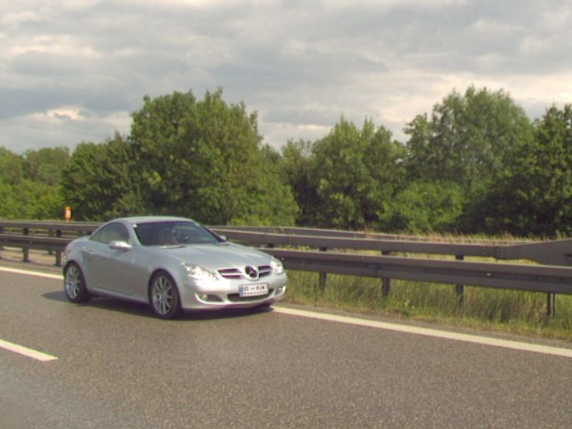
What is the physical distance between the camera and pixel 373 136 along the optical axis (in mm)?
47977

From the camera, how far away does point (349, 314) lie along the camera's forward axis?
34.2 ft

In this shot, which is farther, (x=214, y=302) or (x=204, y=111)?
(x=204, y=111)

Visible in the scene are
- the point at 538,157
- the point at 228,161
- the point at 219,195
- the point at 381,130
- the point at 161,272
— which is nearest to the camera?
the point at 161,272

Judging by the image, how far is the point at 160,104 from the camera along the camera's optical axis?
224ft

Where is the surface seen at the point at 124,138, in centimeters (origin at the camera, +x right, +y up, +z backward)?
(-1385, 643, -6836)

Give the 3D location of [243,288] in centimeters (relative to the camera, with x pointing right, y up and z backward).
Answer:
(-54, -94, -1037)

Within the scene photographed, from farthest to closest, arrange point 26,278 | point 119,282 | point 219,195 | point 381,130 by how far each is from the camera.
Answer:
1. point 219,195
2. point 381,130
3. point 26,278
4. point 119,282

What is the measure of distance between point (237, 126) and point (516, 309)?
5086cm

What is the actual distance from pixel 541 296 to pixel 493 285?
75 cm

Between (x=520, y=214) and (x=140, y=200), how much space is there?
36.5 meters

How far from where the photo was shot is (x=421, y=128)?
182 feet

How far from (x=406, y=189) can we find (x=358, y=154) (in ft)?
11.8

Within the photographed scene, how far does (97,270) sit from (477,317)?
5358 millimetres

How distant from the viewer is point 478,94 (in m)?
46.4

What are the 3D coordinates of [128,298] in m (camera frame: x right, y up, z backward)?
(-2.10, -1.09, -10.71)

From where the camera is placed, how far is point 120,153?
67876 mm

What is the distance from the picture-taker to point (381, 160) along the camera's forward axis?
159 feet

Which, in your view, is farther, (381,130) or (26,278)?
(381,130)

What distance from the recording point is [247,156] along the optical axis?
5908cm

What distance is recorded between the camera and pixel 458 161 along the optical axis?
45198 millimetres

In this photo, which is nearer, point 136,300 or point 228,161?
point 136,300

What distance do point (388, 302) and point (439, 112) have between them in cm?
3760
